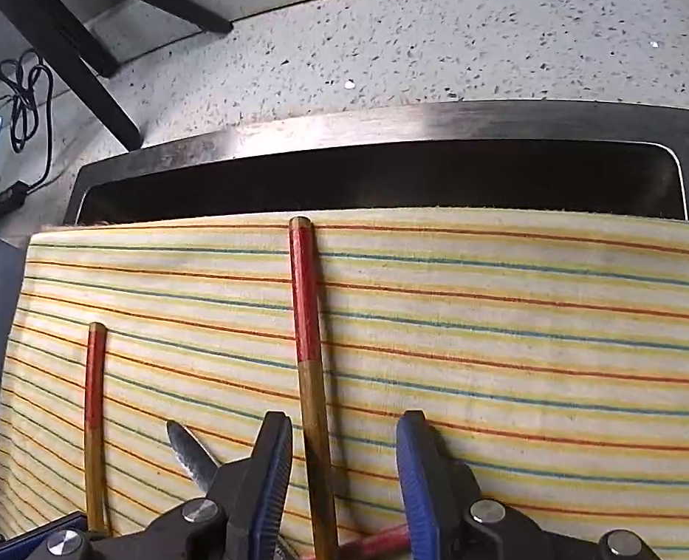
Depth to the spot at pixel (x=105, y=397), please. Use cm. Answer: 17.0 centimeters.
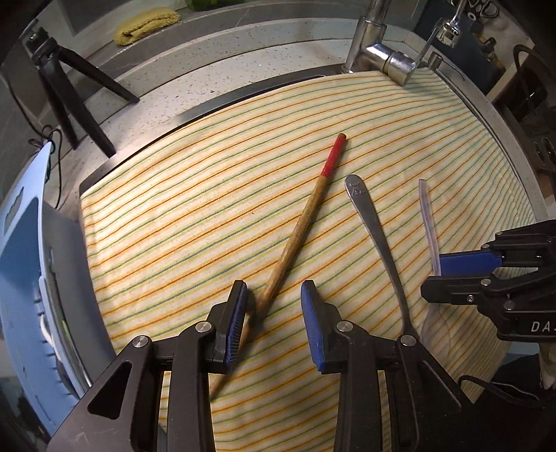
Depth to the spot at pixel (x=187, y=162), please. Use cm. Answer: 14.9 centimeters.
